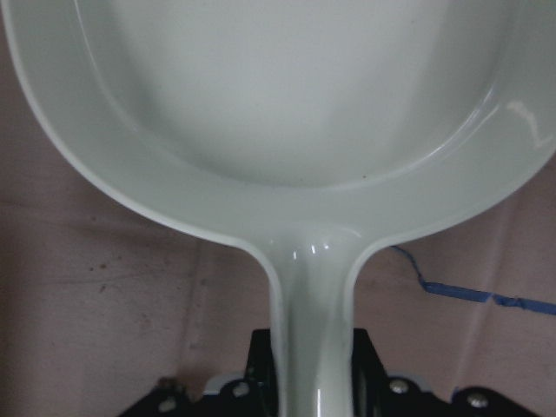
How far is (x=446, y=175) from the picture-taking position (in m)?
0.183

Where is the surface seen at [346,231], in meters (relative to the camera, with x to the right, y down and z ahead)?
(0.027, 0.009, 0.166)

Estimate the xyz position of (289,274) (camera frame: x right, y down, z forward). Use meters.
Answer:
(0.004, 0.025, 0.155)

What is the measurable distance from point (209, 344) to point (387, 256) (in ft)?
0.567

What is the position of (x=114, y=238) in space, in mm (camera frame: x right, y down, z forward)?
(-138, 25, 337)

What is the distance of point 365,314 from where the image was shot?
0.354 meters

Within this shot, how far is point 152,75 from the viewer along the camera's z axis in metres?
0.198

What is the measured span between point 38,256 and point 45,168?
0.075 metres

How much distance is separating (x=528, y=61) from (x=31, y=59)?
20.7cm

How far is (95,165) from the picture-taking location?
0.511 feet

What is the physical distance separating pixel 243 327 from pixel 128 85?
9.08 inches

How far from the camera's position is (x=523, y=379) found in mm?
367

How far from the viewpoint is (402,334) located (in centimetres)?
35.7

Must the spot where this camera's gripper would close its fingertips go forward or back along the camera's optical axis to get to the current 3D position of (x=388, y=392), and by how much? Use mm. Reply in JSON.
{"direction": "back", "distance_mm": 49}

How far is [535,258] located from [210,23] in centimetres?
32.5

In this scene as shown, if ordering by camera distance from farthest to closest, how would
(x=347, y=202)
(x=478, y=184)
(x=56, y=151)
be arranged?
(x=56, y=151) > (x=347, y=202) > (x=478, y=184)

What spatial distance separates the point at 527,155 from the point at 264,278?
0.233 m

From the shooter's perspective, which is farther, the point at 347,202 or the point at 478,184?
the point at 347,202

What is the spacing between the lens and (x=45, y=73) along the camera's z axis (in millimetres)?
158

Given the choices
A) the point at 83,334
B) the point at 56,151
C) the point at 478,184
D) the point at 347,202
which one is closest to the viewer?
the point at 478,184

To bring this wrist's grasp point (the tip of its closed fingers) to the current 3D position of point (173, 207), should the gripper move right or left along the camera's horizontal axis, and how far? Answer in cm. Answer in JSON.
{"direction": "left", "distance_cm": 5.5}

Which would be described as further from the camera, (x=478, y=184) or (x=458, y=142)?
(x=458, y=142)

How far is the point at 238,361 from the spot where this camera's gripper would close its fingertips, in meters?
0.218

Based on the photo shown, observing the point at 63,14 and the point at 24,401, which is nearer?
the point at 63,14

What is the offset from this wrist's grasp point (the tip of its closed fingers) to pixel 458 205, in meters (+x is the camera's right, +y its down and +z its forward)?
(0.059, -0.059, 0.001)

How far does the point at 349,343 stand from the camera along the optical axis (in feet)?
0.468

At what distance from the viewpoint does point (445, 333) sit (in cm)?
35.8
